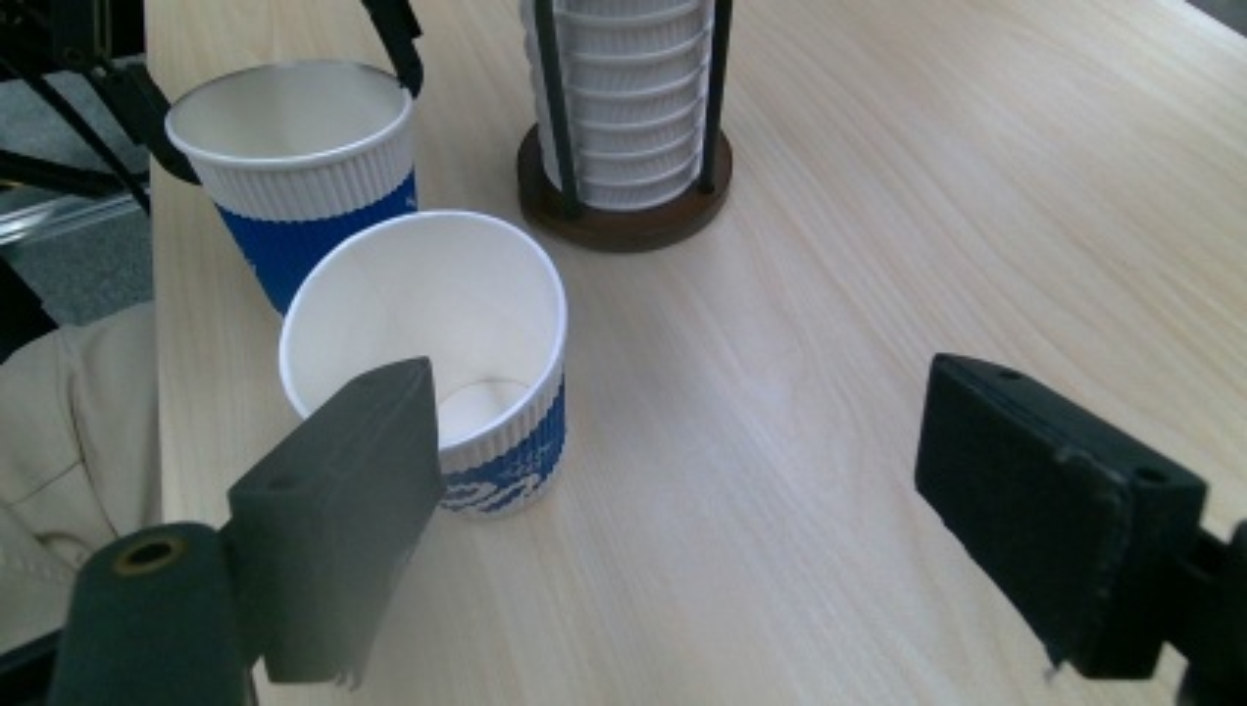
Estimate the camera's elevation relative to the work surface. approximately 23.2 cm
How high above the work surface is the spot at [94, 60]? approximately 11.8 cm
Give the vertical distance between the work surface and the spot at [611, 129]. approximately 6.1 cm
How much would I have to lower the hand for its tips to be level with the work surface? approximately 13.3 cm
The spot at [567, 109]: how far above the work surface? approximately 6.7 cm
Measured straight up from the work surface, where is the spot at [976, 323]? approximately 0.0 cm
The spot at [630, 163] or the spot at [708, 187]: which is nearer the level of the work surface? the spot at [708, 187]
